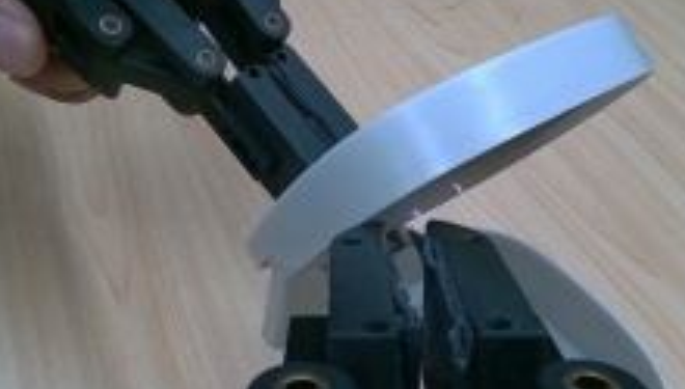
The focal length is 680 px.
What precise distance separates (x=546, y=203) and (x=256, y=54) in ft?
0.664

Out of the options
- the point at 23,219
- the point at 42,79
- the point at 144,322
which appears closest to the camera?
the point at 42,79

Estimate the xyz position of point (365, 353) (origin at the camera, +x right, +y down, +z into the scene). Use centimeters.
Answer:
(0.3, 1.8, 7.6)

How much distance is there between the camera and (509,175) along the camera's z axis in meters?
0.351

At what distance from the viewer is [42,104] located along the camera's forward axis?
344 mm

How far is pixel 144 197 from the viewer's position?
0.311 metres

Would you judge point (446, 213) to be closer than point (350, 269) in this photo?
No

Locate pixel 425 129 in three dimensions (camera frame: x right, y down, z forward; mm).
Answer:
(13, -10, 107)

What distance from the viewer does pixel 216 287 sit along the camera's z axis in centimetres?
28.2

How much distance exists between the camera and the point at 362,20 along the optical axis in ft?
1.419

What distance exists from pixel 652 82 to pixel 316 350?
404 millimetres

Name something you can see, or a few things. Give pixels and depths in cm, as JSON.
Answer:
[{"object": "lid", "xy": [468, 122], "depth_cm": 10.7}]

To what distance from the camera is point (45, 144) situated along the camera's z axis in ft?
1.067

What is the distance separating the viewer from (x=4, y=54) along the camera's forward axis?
178mm

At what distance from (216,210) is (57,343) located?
9.0 cm

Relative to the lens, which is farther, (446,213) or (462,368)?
(446,213)

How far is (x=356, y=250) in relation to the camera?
0.100m

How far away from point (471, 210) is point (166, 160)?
150 mm
